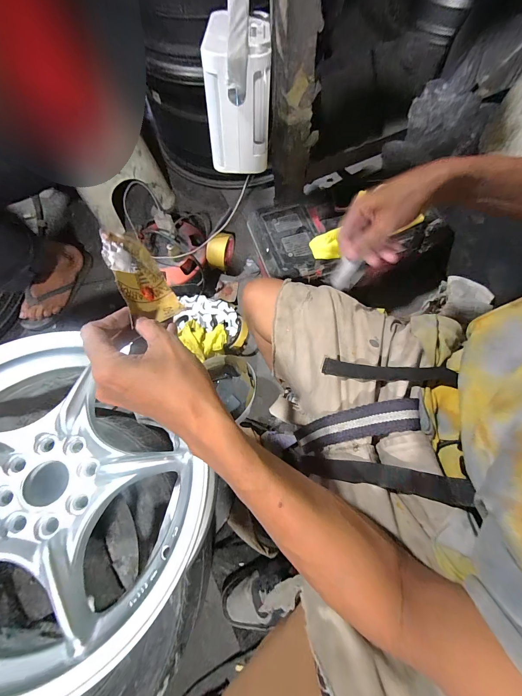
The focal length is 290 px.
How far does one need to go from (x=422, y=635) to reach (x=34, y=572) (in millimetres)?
386

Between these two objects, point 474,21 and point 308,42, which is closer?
point 308,42

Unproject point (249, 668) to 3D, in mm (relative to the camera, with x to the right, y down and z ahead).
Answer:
(-10, 303, 270)

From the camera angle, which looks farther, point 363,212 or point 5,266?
point 5,266

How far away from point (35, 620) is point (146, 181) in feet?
3.051

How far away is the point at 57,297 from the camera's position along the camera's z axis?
30.56 inches

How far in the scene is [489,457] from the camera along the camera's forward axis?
243 mm

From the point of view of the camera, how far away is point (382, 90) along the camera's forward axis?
972 millimetres

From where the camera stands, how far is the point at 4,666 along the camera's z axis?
0.965ft

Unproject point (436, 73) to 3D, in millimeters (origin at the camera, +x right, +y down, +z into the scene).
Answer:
(568, -888, 931)

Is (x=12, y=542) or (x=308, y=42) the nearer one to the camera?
(x=12, y=542)

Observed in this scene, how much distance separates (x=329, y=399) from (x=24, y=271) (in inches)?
26.95

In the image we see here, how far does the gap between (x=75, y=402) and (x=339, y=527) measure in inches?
14.38

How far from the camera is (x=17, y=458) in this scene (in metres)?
0.383

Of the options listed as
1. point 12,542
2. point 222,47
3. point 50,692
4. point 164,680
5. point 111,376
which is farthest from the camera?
point 164,680

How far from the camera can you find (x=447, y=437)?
0.321 metres

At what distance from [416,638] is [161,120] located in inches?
44.00

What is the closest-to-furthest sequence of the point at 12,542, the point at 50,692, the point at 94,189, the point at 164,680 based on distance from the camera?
the point at 50,692 → the point at 12,542 → the point at 164,680 → the point at 94,189

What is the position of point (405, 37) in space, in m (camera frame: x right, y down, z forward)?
(0.442, -0.945, 0.876)

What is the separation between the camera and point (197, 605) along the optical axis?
0.488 m

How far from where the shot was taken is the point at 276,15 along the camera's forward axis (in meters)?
0.398

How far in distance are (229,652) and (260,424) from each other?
0.453m

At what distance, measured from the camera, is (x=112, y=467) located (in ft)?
1.175
